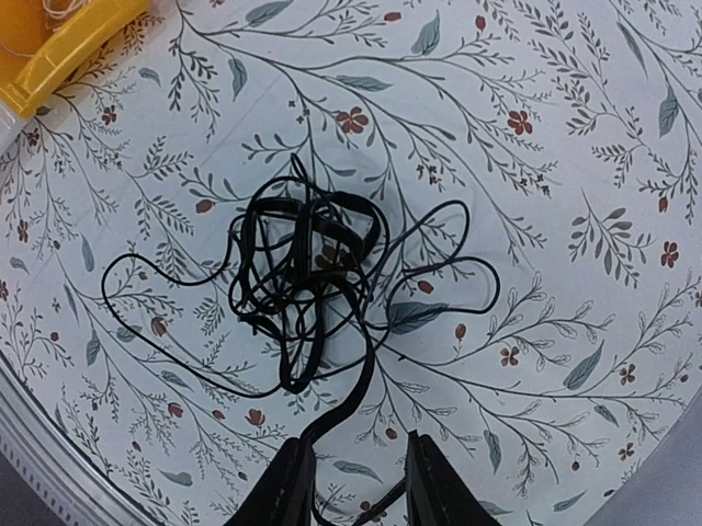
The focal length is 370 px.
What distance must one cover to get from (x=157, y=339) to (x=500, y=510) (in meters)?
0.249

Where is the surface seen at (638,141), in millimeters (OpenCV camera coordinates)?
(172, -71, 171)

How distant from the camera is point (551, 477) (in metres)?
0.192

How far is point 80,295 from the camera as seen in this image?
211 millimetres

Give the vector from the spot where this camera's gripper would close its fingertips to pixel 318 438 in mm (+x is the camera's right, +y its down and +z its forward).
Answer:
(-21, 51, 106)

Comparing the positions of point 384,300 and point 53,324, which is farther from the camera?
point 53,324

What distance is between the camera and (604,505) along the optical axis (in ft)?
0.623

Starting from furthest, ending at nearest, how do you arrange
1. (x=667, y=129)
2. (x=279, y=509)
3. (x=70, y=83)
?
(x=70, y=83)
(x=667, y=129)
(x=279, y=509)

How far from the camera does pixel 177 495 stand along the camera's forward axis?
21.8 centimetres

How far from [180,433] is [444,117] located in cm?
25.1

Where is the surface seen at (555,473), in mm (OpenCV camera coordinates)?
(132, 139, 191)

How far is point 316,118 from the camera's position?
7.41 inches

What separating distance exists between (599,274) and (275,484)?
0.642 ft

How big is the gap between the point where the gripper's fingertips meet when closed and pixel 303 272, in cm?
10.4

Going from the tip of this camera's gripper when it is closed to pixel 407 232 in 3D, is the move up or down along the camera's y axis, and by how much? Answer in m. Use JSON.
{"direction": "up", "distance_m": 0.066}

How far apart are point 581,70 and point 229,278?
0.237m

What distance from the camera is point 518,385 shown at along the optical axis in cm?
18.9

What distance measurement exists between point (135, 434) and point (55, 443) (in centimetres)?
11.2

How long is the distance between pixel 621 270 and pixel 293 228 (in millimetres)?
189

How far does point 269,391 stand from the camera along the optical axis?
202 mm

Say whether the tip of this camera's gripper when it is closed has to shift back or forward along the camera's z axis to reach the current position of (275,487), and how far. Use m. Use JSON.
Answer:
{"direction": "back", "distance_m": 0.025}

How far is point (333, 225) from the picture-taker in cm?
18.6

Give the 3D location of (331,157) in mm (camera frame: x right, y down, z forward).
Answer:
(-11, -54, 189)

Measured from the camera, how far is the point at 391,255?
0.624ft

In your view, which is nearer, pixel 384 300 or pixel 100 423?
pixel 384 300

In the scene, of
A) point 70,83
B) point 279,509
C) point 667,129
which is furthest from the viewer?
point 70,83

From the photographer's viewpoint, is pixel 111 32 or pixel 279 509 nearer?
pixel 279 509
